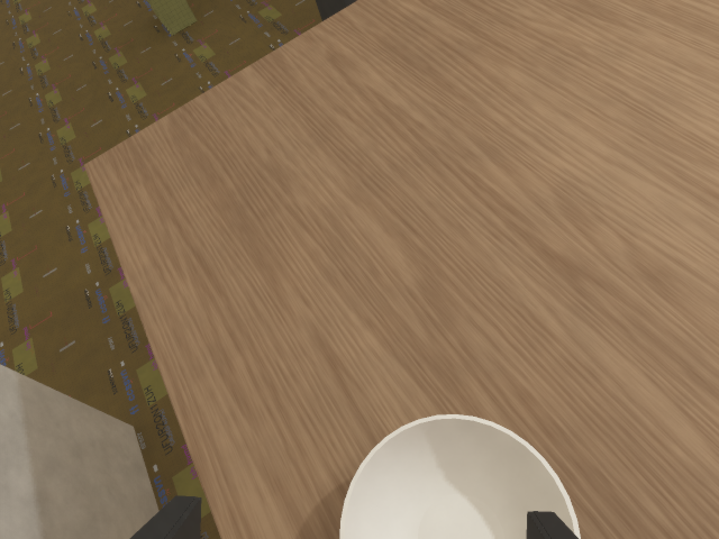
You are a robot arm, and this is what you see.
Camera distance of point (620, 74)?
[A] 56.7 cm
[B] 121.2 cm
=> A
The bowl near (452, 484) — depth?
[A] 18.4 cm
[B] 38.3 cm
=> B
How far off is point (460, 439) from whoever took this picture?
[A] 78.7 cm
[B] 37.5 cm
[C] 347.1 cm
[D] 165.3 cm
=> B
